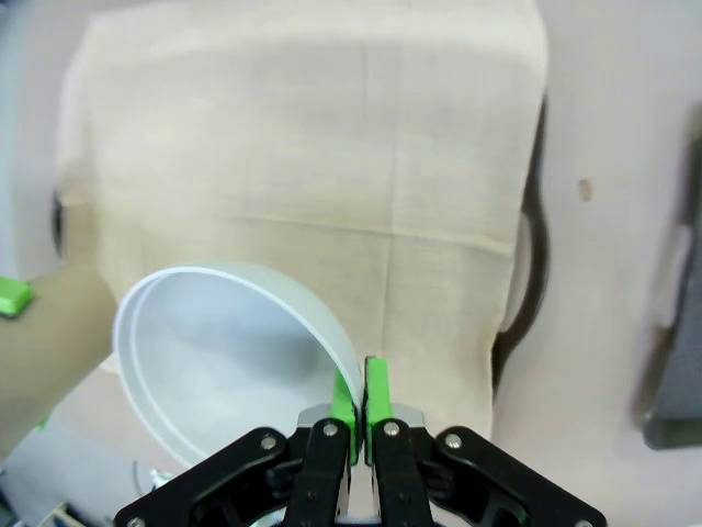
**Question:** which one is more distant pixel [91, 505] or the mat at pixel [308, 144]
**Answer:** pixel [91, 505]

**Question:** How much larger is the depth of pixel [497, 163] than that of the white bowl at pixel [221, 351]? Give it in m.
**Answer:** 0.069

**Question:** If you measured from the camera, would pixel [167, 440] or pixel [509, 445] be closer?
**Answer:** pixel [167, 440]

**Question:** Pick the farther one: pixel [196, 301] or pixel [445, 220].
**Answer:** pixel [445, 220]

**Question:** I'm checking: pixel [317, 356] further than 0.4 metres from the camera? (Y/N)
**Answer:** N.

